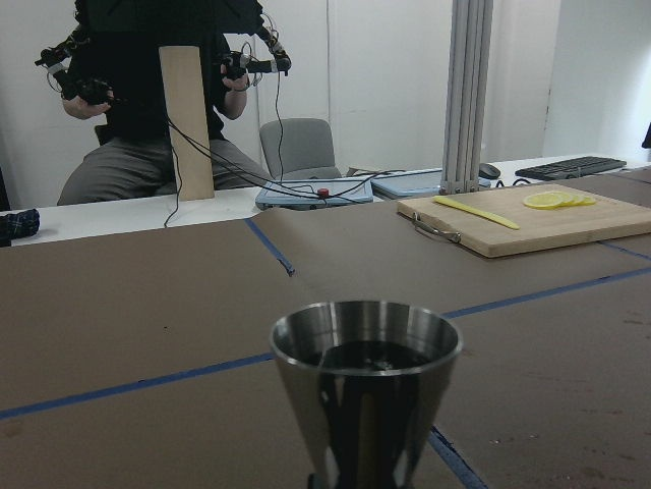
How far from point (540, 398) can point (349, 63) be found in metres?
2.666

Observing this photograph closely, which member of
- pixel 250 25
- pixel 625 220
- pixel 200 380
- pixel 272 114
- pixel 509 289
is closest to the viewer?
pixel 200 380

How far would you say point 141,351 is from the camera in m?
0.392

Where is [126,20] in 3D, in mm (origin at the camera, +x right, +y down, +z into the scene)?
(-476, -540, 1127)

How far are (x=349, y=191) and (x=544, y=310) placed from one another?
834 millimetres

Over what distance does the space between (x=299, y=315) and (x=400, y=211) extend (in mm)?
637

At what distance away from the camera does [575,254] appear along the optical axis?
58.2 centimetres

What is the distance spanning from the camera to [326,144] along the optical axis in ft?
7.878

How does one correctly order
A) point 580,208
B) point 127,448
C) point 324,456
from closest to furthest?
point 324,456, point 127,448, point 580,208

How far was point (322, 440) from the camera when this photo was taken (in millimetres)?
113

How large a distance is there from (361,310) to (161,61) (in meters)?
1.225

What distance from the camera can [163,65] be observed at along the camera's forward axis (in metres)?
1.188

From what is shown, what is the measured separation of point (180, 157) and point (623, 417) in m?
1.178

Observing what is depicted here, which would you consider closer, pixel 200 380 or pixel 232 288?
pixel 200 380

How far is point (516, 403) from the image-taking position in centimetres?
32.0

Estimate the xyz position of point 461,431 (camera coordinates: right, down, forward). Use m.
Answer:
(0.085, 0.116, 0.297)

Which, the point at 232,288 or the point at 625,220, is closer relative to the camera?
the point at 232,288

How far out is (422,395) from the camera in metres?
0.107

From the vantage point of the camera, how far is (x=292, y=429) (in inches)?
11.90

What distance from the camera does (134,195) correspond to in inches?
57.46

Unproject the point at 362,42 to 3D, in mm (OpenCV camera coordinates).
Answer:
(210, -1177, 2719)

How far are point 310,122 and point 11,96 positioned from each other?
4.517 feet

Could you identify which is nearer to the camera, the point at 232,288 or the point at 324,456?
the point at 324,456
